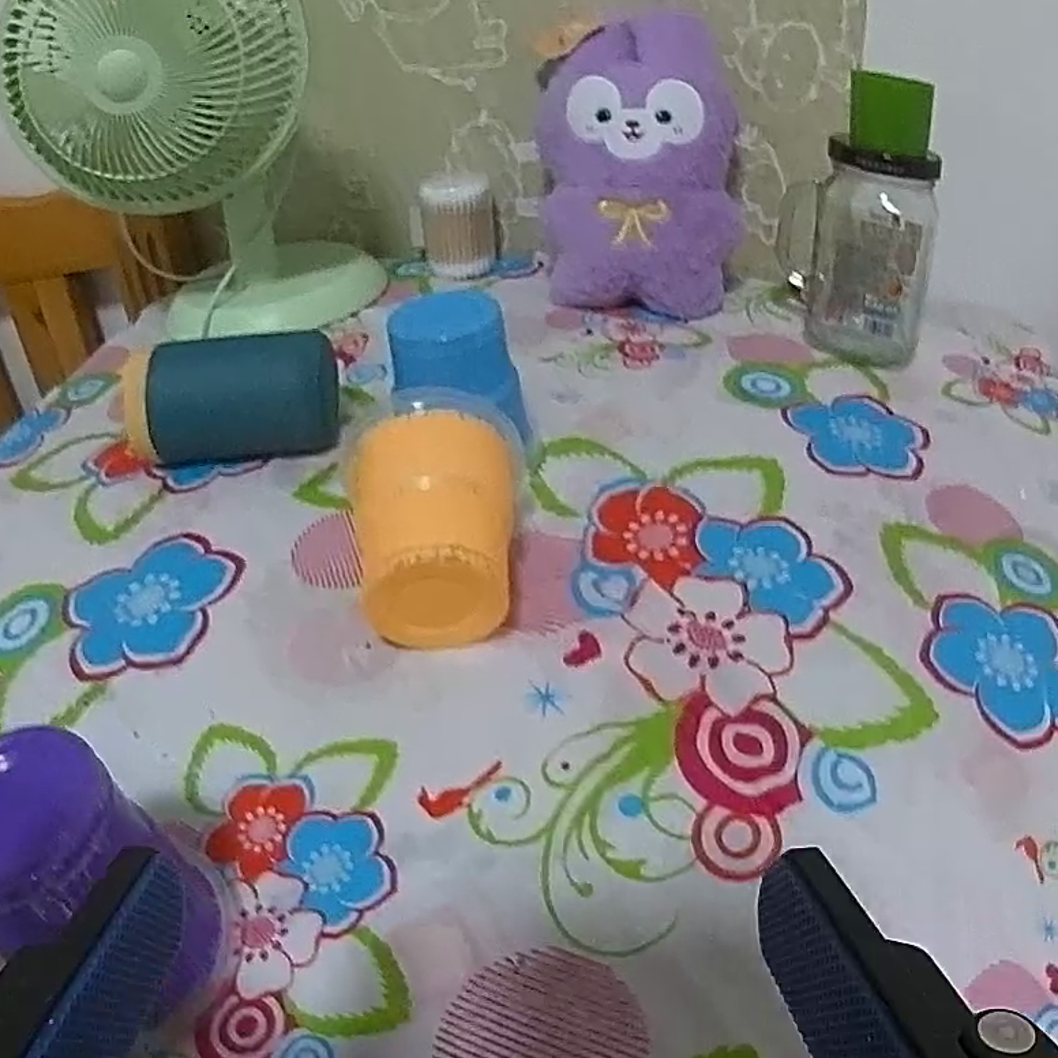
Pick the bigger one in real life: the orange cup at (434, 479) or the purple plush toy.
the purple plush toy

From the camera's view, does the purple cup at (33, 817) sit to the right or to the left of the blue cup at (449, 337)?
left

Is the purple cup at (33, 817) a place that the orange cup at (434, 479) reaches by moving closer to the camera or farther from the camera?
closer

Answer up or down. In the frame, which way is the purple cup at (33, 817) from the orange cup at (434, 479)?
down

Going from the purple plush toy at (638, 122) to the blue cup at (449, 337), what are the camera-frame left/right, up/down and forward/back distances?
left: 11.8 centimetres, then down: 20.4 centimetres, then back: 11.9 centimetres

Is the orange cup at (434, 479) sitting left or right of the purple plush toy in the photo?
left

